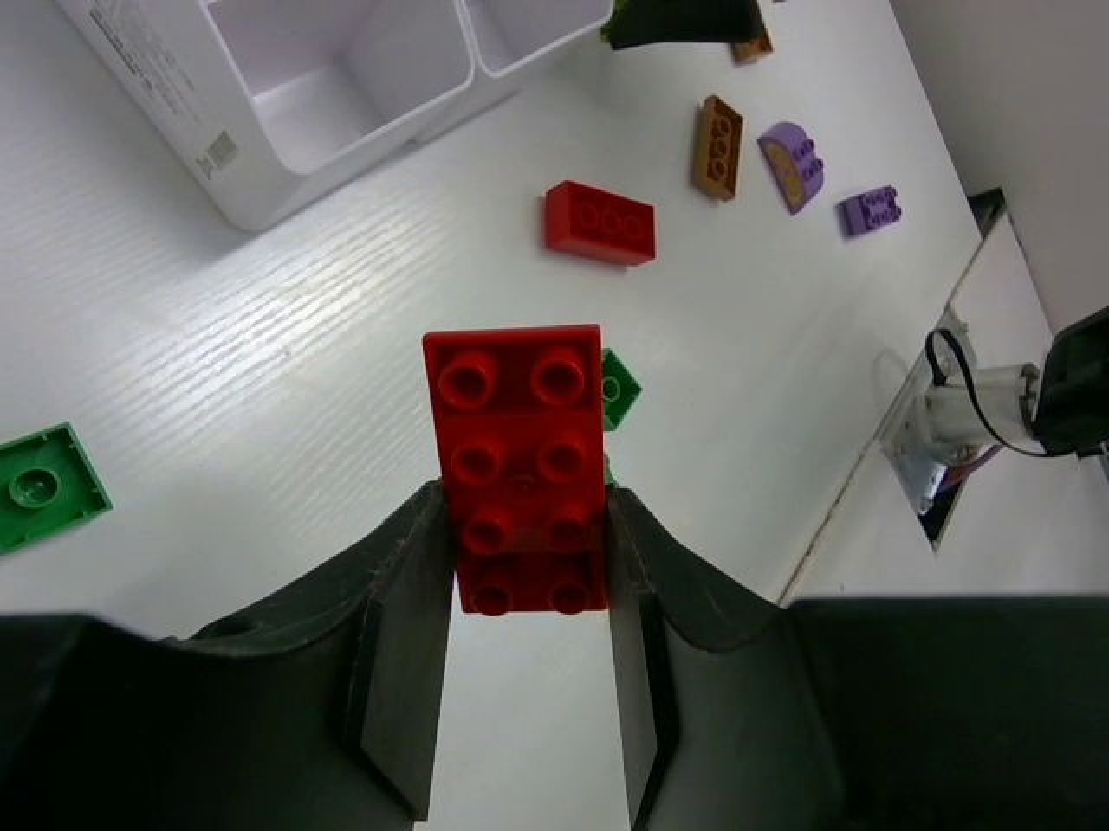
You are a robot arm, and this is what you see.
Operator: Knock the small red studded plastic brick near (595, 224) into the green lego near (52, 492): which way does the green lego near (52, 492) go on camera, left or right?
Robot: left
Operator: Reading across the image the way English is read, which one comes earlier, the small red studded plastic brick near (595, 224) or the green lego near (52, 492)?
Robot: the green lego
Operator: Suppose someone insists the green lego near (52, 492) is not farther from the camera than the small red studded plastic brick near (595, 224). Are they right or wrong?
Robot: right
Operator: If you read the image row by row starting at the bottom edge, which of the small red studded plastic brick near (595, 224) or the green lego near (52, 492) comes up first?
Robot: the green lego
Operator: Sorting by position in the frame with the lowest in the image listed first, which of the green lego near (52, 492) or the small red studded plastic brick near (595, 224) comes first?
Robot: the green lego
